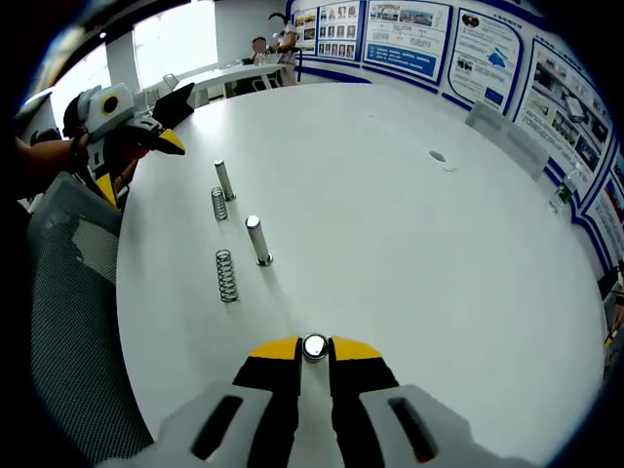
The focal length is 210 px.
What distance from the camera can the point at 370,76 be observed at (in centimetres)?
195.1

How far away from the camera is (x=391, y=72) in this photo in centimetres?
168.2

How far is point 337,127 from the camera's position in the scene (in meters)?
0.392

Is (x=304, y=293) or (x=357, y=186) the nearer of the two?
(x=304, y=293)

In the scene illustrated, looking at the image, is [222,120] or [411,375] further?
[222,120]

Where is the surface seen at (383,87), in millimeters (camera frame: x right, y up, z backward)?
(352, 803, -810)

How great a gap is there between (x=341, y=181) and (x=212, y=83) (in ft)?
6.597

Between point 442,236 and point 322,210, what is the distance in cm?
15.4

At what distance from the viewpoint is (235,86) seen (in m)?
1.897

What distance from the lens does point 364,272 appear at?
19.2 cm

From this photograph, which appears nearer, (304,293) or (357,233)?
(304,293)

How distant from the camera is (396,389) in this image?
54mm

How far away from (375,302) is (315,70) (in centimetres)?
393.6

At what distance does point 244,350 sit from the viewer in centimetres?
14.5

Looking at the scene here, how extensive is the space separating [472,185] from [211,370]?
478 mm

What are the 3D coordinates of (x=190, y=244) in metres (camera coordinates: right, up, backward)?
(-0.143, -0.003, -0.204)

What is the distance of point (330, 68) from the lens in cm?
241.7
